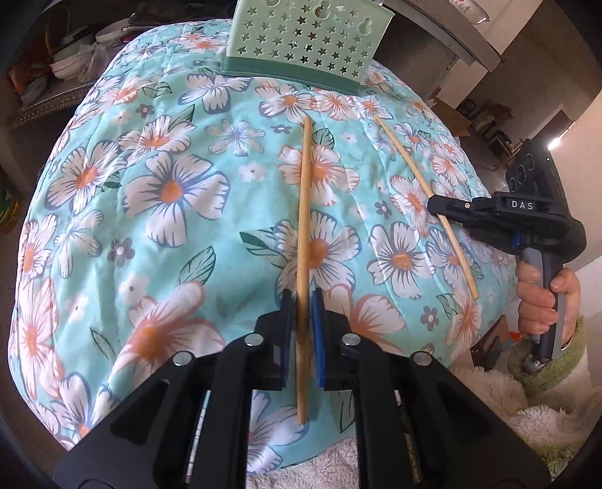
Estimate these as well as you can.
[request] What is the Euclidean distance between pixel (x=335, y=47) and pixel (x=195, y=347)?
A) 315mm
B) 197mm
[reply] A)
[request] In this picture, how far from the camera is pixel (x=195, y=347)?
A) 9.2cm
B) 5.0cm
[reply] A)
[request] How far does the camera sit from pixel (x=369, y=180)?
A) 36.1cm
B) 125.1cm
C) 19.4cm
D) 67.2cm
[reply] C)
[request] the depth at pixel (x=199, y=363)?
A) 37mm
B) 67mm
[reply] B)
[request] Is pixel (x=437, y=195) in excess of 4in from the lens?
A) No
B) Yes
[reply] B)
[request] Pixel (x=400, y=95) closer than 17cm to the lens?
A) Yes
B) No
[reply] B)
